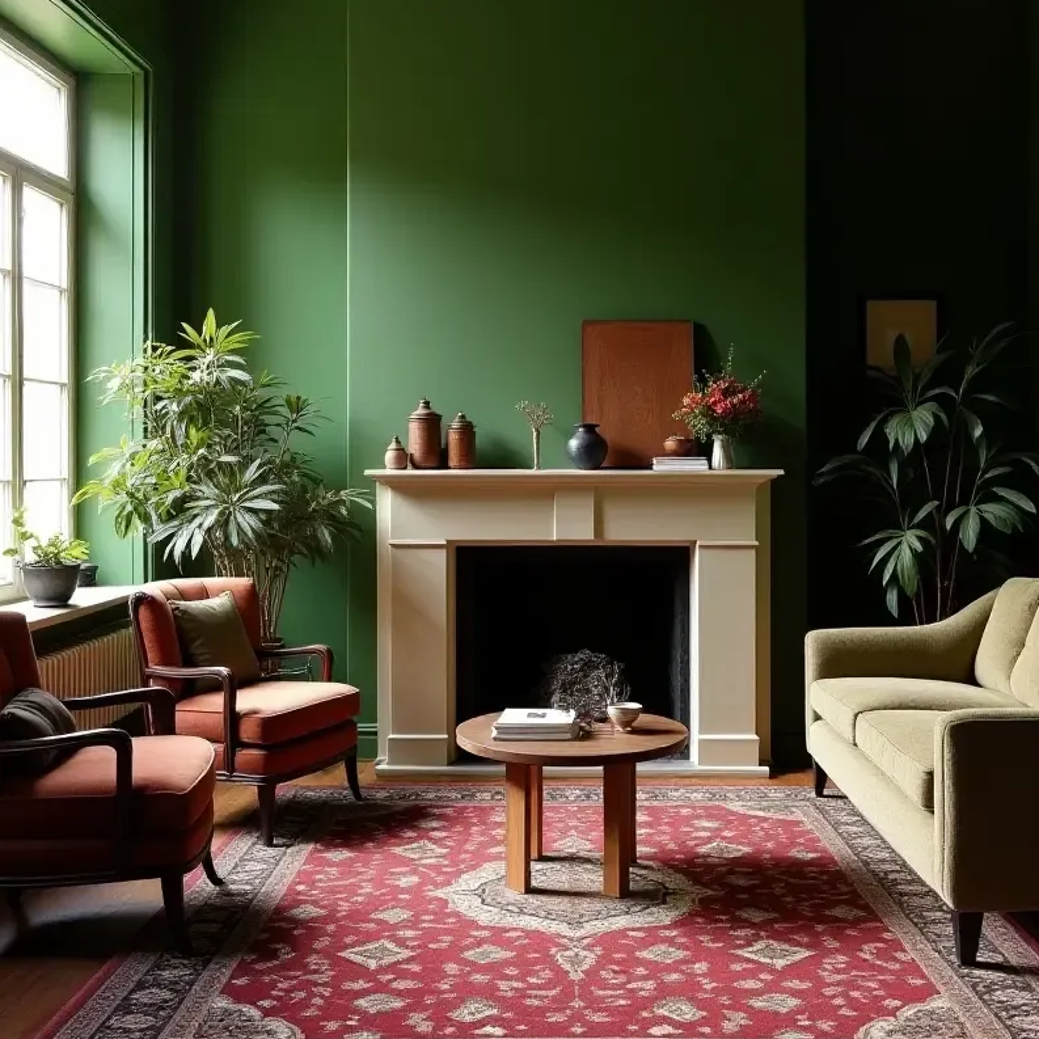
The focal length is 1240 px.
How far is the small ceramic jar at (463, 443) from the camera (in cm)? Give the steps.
Edge pixels: (461, 412), (461, 468)
Physical size ≈ 24.9 cm
Apparent size = 468 - 412 = 56 px
Distance from the camera = focal length × physical size / apparent size = 1240 × 24.9 / 56 = 551.4 cm
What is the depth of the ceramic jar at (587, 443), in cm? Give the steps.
Edge pixels: (587, 422), (587, 470)
Physical size ≈ 20.9 cm
Apparent size = 470 - 422 = 48 px
Distance from the camera = focal length × physical size / apparent size = 1240 × 20.9 / 48 = 539.9 cm
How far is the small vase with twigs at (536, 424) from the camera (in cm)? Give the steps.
Edge pixels: (521, 402), (539, 469)
Physical size ≈ 31.3 cm
Apparent size = √((539 - 521)² + (469 - 402)²) = 69 px
Distance from the camera = focal length × physical size / apparent size = 1240 × 31.3 / 69 = 562.5 cm
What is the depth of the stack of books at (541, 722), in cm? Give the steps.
Edge pixels: (492, 724), (580, 724)
Physical size ≈ 26.4 cm
Apparent size = 580 - 492 = 88 px
Distance from the camera = focal length × physical size / apparent size = 1240 × 26.4 / 88 = 372.0 cm
